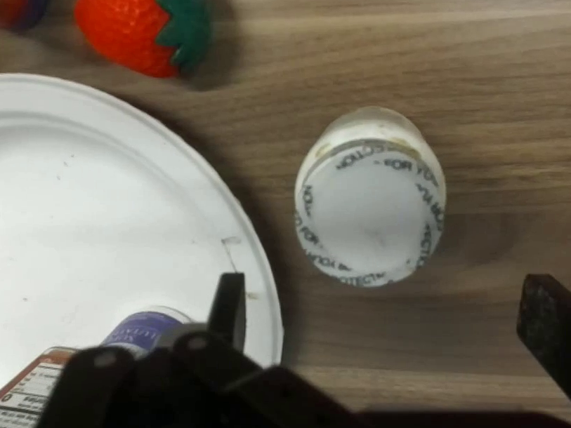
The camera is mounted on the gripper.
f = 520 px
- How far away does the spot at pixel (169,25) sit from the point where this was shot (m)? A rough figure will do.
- Approximately 0.18 meters.
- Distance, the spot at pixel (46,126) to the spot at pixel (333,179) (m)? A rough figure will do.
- Approximately 0.15 meters.
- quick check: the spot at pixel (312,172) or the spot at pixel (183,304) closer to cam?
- The spot at pixel (312,172) is in front.
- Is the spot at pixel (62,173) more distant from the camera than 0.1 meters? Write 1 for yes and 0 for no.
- 1
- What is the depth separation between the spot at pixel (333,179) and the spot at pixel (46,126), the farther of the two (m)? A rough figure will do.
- About 0.09 meters.
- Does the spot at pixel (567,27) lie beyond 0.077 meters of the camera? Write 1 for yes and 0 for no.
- 1
